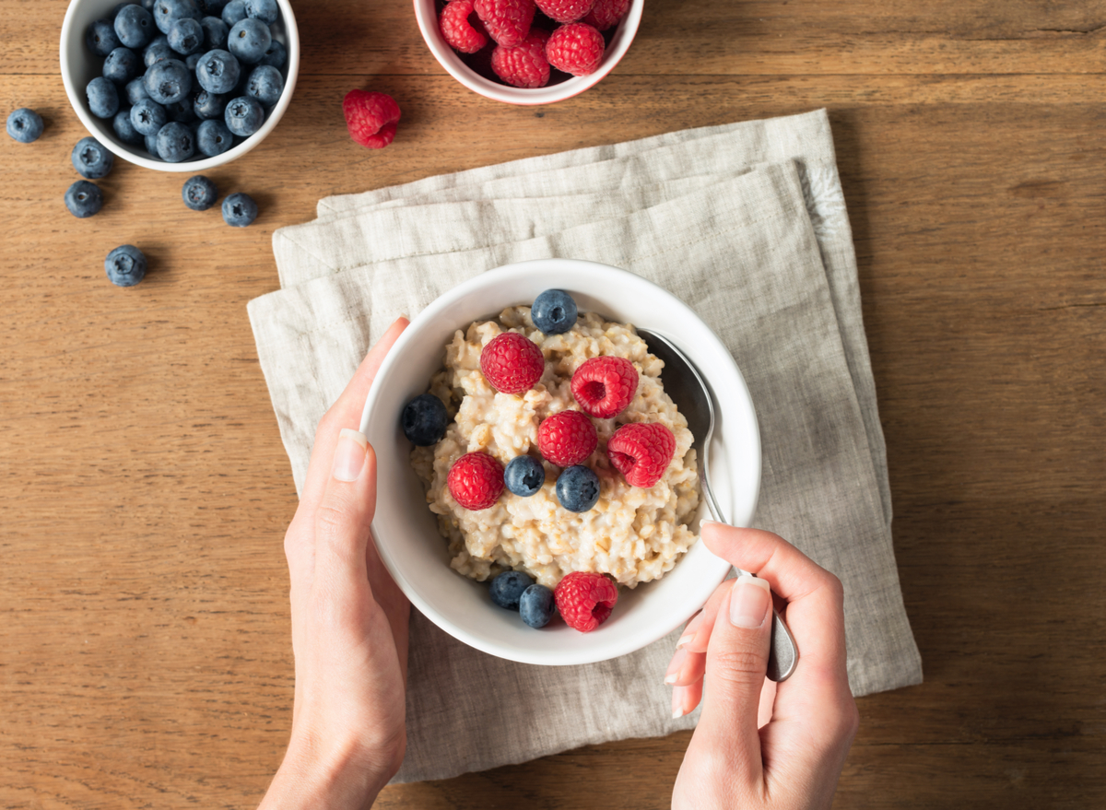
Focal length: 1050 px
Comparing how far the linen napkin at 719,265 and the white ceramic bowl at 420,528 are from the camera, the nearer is the white ceramic bowl.
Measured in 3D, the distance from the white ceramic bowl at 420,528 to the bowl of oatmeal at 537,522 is 0.051 m.
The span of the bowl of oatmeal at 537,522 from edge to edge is 0.152 m.
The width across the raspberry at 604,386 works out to 0.024 m.
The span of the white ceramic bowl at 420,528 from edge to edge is 0.150 m.
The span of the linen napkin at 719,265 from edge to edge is 0.272 m.
